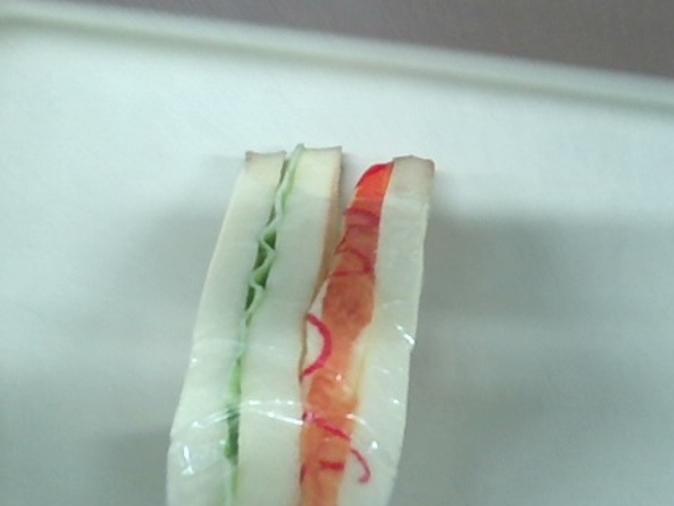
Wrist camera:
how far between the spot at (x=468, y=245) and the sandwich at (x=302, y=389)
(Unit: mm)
It's about 94 mm.
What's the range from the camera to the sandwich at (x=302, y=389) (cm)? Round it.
I'd estimate 11 cm.
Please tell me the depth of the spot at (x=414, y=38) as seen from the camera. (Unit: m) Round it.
Maybe 0.18 m.
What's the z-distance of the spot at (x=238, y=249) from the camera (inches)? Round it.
It's about 5 in away.
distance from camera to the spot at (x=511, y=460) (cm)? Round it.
20 cm or so.
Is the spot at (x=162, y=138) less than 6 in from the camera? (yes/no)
no
